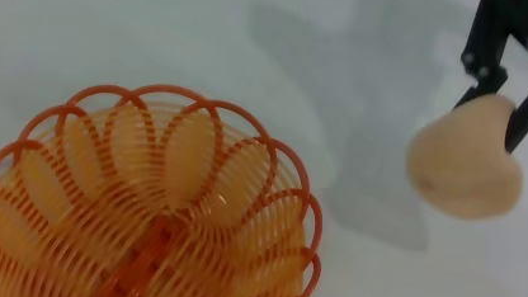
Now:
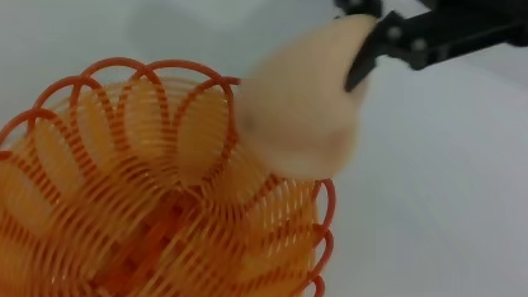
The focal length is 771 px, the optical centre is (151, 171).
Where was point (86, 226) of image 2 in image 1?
[75, 254]
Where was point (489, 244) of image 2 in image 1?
[476, 258]
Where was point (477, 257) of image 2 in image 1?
[465, 271]
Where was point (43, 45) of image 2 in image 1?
[29, 69]
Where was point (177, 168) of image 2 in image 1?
[164, 192]
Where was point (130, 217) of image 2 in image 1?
[118, 244]
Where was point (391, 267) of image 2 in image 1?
[380, 284]
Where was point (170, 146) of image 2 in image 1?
[157, 170]
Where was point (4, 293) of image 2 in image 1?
out of view
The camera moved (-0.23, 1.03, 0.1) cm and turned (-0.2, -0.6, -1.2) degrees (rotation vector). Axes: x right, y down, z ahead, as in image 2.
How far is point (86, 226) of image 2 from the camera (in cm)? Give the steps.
In image 1: (75, 254)
Lens distortion: small
Without the rotation = (75, 254) rotated by (0.2, 0.6, 1.2) degrees = (81, 250)
Shift in y = 250 − 226 = 24 px
Pixels from centre = 250 − 171 = 79 px
Depth = (focal length × move down − pixels from centre × move ahead) ÷ shift = (771 × 1.03 − 79 × 0.1) ÷ 24 = (794.13 − 7.9) ÷ 24 = 786.23 ÷ 24 = 32.8 cm
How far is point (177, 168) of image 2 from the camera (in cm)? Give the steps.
In image 1: (164, 192)
Lens distortion: small
Without the rotation = (164, 192) rotated by (0.2, 0.6, 1.2) degrees = (172, 190)
Shift in y = 190 − 168 = 22 px
Pixels from centre = 190 − 171 = 19 px
Depth = (focal length × move down − pixels from centre × move ahead) ÷ shift = (771 × 1.03 − 19 × 0.1) ÷ 22 = (794.13 − 1.9) ÷ 22 = 792.23 ÷ 22 = 36.0 cm
